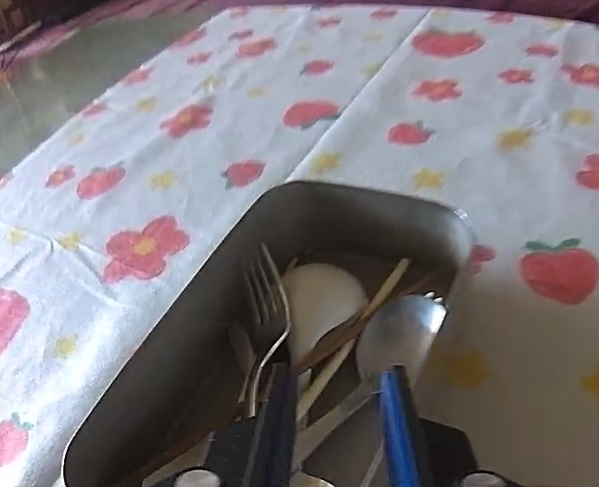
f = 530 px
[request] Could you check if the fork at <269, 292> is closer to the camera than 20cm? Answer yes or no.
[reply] No.
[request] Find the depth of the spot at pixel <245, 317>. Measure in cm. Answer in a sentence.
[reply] I'd estimate 30.5cm.
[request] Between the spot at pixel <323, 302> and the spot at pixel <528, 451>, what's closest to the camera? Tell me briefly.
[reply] The spot at pixel <528, 451>.
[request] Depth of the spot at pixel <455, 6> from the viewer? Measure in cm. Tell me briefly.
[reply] Estimated at 92.7cm.
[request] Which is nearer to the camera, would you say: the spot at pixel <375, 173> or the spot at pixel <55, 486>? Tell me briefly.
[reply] The spot at pixel <55, 486>, I think.
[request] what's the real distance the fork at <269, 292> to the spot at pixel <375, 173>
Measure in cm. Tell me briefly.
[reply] Around 13.3cm, point to point.
